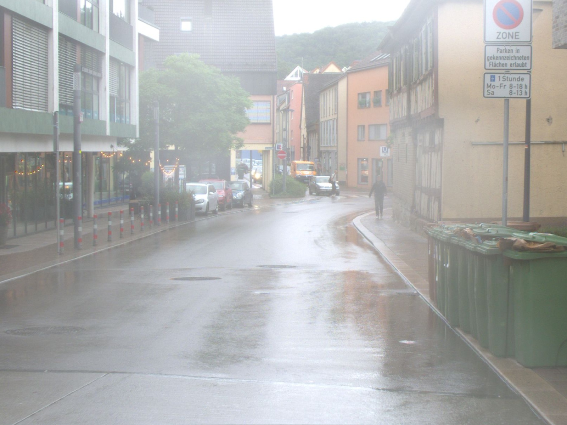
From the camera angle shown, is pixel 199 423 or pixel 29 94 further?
pixel 29 94

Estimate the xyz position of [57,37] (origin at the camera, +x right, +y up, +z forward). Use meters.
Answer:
(-6.14, 4.74, 33.01)

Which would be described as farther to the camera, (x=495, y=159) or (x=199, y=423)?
(x=495, y=159)

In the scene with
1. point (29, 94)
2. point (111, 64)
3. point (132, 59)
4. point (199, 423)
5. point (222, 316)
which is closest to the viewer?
point (199, 423)

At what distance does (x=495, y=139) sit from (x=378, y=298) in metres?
15.6

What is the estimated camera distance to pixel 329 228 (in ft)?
50.2

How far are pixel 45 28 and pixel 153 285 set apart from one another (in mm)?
14385

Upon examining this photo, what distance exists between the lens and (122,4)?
48.1 meters

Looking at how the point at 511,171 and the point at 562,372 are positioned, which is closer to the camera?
the point at 562,372

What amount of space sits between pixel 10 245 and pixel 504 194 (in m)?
13.1

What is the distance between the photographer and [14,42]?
2865 centimetres

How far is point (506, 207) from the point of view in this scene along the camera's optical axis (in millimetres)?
30145

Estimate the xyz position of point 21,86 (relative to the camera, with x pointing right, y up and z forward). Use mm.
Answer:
(-6319, 3025, 29268)

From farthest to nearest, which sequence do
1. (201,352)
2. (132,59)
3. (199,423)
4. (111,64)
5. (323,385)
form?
1. (132,59)
2. (111,64)
3. (201,352)
4. (323,385)
5. (199,423)

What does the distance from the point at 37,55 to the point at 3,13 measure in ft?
7.75

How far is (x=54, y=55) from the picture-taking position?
107 feet

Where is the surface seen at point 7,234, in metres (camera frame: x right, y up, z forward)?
(-7.38, -0.59, 32.40)

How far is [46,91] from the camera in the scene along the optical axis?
3171 cm

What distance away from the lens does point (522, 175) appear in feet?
98.8

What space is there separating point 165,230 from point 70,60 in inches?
361

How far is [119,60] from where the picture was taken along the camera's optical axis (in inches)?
1649

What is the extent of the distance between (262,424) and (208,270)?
14.2 m

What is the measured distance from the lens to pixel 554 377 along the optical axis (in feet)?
33.8
